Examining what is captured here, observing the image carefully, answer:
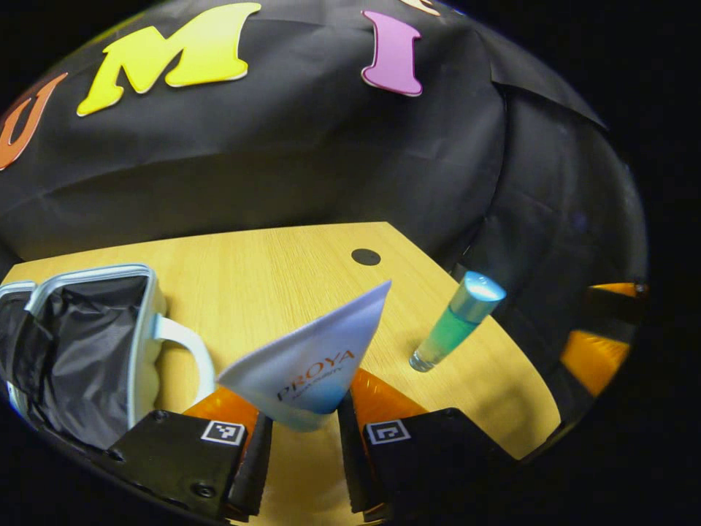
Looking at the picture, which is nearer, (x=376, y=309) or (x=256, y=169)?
(x=376, y=309)

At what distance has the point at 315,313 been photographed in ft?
0.948

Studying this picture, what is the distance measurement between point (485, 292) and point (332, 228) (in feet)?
1.252

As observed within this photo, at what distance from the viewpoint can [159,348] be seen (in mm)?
169

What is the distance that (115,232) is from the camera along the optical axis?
0.281 metres

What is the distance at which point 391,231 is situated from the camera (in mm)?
537

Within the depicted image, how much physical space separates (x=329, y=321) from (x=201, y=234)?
0.440 m

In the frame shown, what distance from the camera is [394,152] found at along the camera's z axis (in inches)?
17.91

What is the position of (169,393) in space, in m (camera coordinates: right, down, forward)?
(-0.173, 0.151, 0.141)

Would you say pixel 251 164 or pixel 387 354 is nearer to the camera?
pixel 387 354

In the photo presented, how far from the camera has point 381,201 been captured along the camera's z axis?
1.737 ft

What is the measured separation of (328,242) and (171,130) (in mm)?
384

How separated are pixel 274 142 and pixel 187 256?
0.279 meters

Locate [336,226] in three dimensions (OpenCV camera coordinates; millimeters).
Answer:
(-29, -93, 507)

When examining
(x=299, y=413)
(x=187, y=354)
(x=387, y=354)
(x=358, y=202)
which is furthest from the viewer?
(x=358, y=202)

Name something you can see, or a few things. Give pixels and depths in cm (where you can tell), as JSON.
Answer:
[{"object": "green bottle", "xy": [454, 321], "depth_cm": 18.3}, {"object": "open suitcase", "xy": [78, 342]}, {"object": "white-and-blue tube", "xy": [312, 361], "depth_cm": 7.6}, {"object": "wooden table", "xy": [284, 277], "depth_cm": 33.6}]

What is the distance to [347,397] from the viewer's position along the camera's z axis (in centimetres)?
9.7

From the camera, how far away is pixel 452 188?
1.861ft
